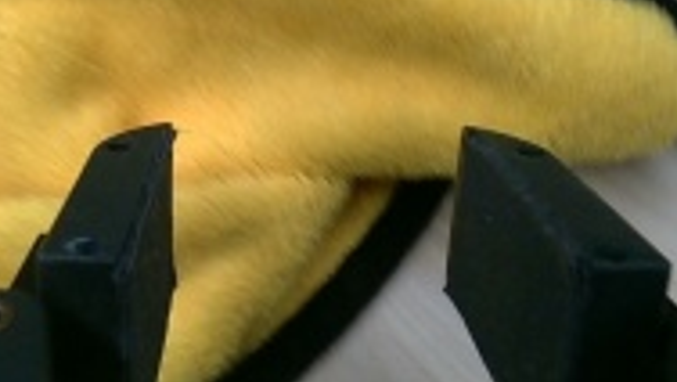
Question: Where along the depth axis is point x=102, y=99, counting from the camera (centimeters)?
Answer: 17 centimeters.

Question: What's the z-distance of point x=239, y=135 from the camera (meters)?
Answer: 0.17 meters.

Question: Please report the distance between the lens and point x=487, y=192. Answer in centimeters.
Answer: 9 centimeters.

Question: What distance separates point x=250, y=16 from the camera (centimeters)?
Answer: 16 centimeters.

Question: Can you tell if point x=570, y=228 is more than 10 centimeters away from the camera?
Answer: No.

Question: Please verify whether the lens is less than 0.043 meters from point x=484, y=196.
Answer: No.

